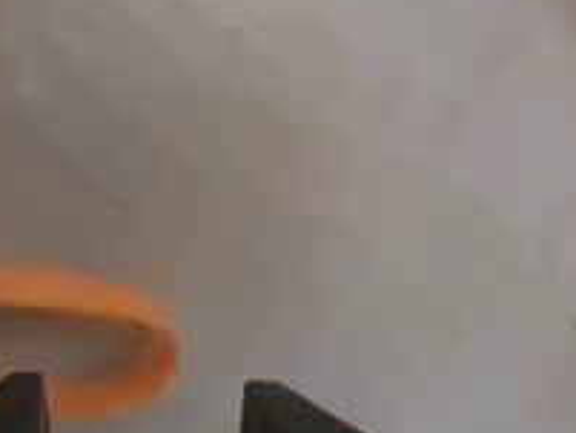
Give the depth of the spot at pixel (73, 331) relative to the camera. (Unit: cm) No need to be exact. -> 12 centimetres
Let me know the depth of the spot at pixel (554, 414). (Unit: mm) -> 155 millimetres
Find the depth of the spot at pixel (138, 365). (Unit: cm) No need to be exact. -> 12 centimetres
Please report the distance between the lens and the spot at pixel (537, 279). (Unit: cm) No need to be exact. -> 15 centimetres
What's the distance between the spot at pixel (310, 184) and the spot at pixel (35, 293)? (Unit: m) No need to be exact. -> 0.04 metres
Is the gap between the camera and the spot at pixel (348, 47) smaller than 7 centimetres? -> no
